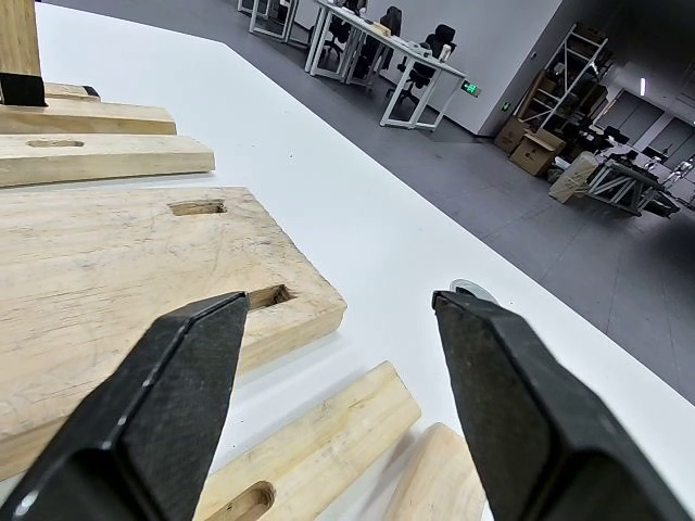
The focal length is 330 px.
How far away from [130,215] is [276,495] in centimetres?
17.1

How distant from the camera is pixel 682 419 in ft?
1.008

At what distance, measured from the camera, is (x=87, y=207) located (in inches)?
7.37

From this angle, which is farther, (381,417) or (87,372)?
(381,417)

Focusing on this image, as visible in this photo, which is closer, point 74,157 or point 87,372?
point 87,372

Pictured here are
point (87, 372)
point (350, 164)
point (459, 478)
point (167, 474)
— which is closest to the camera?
point (167, 474)

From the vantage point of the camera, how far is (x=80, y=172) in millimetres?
231

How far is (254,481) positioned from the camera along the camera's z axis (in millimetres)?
129

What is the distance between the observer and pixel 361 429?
16.0 cm

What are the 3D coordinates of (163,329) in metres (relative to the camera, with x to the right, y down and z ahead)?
(-0.038, 0.010, 0.070)

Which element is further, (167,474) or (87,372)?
(87,372)

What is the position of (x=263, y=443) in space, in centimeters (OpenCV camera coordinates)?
(-3.4, 6.9, 14.0)

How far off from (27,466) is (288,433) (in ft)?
0.310

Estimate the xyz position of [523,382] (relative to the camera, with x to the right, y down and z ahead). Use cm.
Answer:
(3.2, 1.8, 5.8)

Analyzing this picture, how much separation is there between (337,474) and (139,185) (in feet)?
0.821

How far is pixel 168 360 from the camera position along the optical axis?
62mm

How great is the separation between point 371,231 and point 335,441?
0.234 metres

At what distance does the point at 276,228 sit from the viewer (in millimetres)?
242

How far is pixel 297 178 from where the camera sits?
14.47 inches

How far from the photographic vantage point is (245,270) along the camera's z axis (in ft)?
0.653

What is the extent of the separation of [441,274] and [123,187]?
0.287 m

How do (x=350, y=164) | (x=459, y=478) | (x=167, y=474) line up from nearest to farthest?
(x=167, y=474)
(x=459, y=478)
(x=350, y=164)

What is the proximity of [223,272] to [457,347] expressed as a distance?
0.482 ft
